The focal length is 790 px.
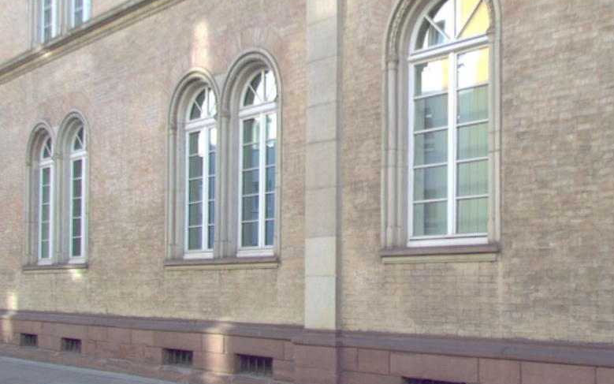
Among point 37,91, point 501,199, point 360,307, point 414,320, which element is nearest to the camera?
point 501,199

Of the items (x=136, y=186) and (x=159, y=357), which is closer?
(x=159, y=357)

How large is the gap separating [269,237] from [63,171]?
609 cm

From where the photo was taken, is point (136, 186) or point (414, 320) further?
point (136, 186)

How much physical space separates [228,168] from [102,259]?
12.2 feet

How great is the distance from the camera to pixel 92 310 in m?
13.9

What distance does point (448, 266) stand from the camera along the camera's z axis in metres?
7.66

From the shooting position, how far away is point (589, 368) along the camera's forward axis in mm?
6327

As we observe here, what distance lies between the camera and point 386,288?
825 centimetres

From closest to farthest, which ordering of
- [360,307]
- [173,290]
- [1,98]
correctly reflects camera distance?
[360,307] → [173,290] → [1,98]

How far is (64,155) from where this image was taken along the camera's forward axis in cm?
1543

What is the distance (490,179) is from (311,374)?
2.90 metres

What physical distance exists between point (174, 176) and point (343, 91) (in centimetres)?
419

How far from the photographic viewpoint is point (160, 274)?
1232 cm

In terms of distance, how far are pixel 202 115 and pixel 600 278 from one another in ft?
23.8

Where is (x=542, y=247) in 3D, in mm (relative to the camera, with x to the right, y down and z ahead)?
(2115, 479, 6862)

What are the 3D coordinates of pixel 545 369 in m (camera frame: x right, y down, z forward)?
(2.08, 1.50, 6.60)

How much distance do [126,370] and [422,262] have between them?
6534mm

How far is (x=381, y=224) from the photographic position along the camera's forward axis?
27.4 feet

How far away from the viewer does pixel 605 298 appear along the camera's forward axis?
251 inches

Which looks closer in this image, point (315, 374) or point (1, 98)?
point (315, 374)

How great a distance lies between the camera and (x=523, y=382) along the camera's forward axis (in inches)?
268

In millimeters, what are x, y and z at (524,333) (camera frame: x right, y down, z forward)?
(1985, 1249, 6942)
